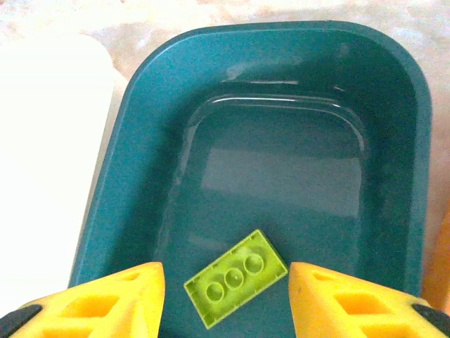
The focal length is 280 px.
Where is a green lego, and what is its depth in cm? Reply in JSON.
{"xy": [235, 287], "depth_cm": 17.4}
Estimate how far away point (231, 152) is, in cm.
20.9
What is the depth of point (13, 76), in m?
0.24
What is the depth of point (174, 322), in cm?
19.4
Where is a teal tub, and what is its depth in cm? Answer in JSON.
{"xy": [394, 141], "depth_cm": 14.2}
